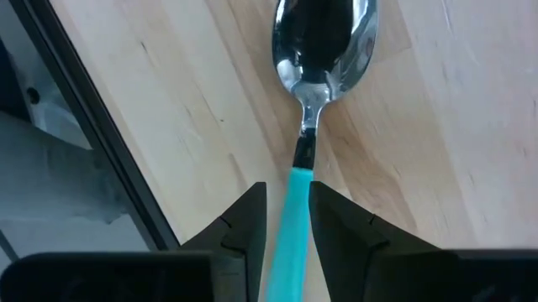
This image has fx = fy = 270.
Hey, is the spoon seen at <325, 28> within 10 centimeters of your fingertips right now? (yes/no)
Yes.

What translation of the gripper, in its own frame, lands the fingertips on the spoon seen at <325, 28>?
Right: 1.0 centimeters, up: 6.3 centimeters and forward: 1.0 centimeters.

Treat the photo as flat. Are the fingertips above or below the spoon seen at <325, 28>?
Below.

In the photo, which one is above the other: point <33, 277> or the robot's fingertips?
The robot's fingertips.

